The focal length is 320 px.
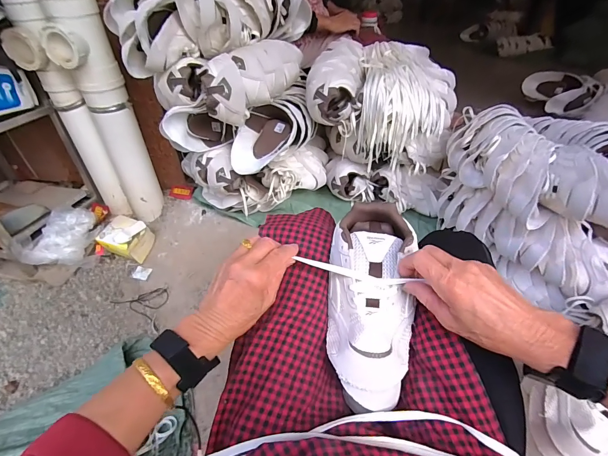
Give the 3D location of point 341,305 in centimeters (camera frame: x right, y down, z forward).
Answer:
(4.5, 9.3, 39.0)

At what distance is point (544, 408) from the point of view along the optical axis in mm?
530

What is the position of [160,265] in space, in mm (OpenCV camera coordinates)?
(-455, 117, 1021)

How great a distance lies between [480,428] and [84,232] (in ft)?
3.710

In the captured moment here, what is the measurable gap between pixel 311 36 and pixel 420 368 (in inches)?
47.96

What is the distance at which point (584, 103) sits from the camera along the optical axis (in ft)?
4.242

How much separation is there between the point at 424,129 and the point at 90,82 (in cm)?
87.4

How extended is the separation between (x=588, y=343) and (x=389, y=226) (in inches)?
9.41

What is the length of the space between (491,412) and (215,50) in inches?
34.01

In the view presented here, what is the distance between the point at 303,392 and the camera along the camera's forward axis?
363 mm

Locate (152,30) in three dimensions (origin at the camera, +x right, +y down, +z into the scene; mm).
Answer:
(-327, -426, 697)

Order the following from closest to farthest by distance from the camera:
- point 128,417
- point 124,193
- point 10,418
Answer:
point 128,417
point 10,418
point 124,193

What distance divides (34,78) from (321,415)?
3.627 ft

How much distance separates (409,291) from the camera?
35.9 cm

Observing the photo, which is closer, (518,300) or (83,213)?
(518,300)

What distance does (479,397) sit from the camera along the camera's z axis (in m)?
0.328

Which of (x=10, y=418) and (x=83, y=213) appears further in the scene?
(x=83, y=213)

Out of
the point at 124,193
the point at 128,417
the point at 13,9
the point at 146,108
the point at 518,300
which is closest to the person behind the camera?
the point at 128,417

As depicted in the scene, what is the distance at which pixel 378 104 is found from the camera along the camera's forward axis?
810 mm

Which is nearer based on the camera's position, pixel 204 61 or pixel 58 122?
pixel 204 61

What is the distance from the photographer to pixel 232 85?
2.388ft

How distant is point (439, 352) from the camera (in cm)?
35.7

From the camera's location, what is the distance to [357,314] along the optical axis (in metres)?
0.366
